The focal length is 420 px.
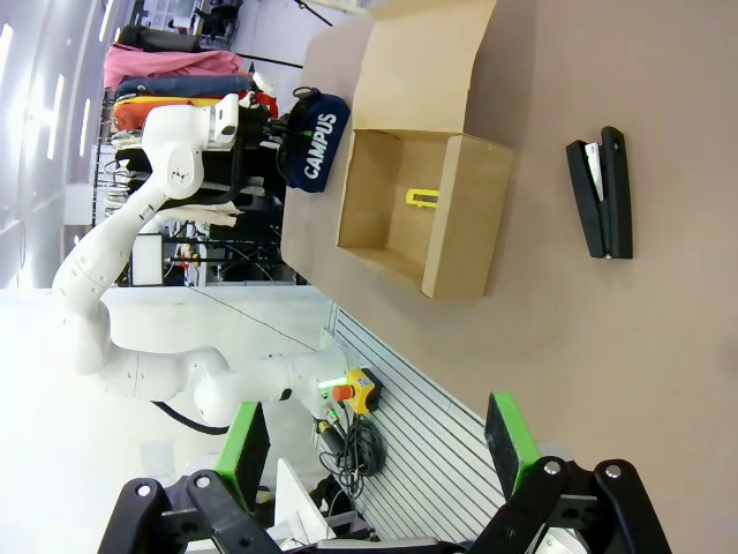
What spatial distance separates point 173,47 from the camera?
5.307 feet

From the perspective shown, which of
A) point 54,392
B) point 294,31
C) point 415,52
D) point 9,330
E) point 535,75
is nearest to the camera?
point 535,75

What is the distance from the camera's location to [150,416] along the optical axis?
1764 mm

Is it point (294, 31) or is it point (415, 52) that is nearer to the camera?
point (415, 52)

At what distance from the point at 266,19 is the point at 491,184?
15.625 ft

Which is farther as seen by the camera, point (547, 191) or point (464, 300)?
point (464, 300)

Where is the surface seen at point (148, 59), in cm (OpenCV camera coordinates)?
(-103.1, -105.1, 156.0)

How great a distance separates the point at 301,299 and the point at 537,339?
185.0 centimetres

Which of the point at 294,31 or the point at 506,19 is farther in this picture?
the point at 294,31

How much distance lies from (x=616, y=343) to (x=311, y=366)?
0.79 metres

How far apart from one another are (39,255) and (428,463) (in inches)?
190.96

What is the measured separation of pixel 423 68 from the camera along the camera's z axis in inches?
17.82

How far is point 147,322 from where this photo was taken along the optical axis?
179.3 cm

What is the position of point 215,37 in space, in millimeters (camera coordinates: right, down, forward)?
(-2396, -3834, 5393)

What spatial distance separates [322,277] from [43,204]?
4642 mm

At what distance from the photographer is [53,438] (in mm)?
1471

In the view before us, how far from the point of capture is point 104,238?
2.217 ft

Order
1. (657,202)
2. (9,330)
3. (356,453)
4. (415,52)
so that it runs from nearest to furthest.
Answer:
1. (657,202)
2. (415,52)
3. (356,453)
4. (9,330)

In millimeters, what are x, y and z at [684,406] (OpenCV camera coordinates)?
(275, 106, 283)

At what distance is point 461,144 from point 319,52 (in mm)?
668

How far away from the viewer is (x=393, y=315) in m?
0.67

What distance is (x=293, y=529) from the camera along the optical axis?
121.9 centimetres

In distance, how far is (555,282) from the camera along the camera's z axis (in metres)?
0.41
